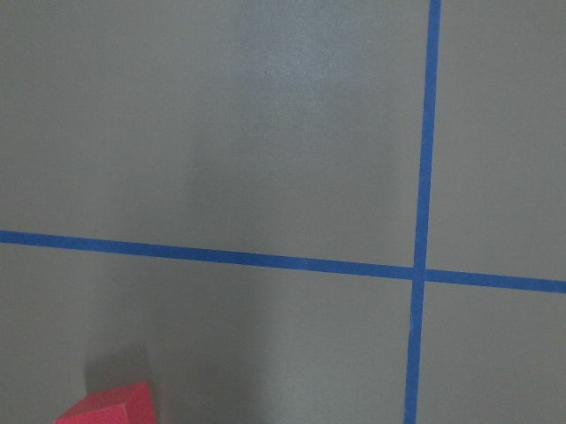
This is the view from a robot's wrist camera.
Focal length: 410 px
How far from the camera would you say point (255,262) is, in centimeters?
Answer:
33.6 cm.
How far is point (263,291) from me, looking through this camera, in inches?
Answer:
13.2 in.
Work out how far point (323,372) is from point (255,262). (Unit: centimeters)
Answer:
10.4 cm.
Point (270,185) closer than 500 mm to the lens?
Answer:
Yes.
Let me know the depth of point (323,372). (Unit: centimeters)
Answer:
33.0 cm.
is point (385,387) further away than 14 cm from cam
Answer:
Yes.
